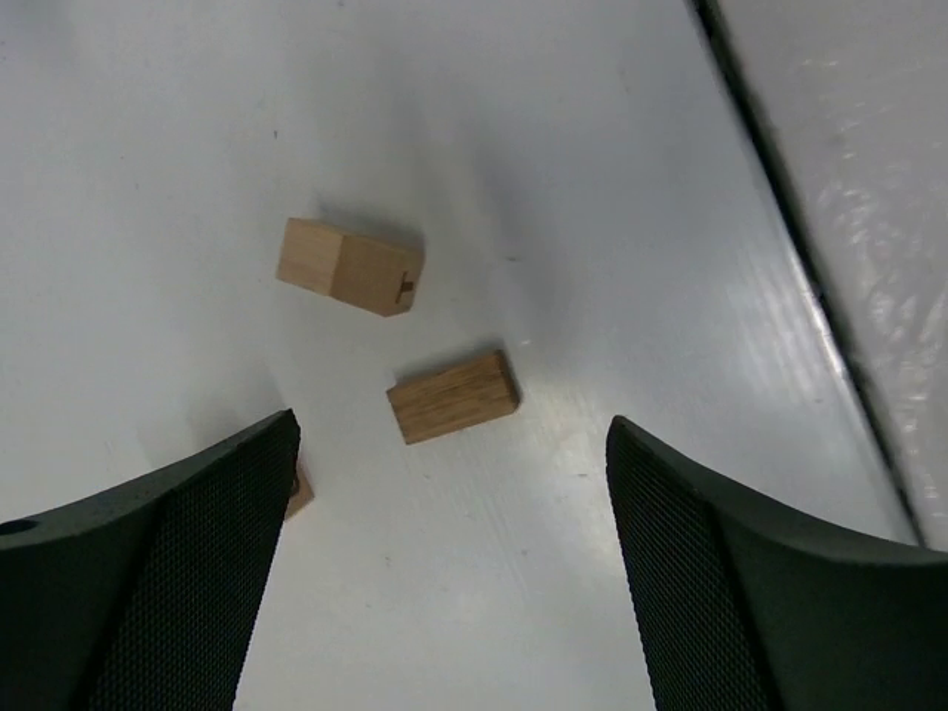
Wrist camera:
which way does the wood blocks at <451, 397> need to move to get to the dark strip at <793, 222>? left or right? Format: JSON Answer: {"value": "right"}
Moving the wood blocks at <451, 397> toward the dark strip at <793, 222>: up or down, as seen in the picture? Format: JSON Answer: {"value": "up"}
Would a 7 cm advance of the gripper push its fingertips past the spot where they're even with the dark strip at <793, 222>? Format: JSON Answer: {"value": false}
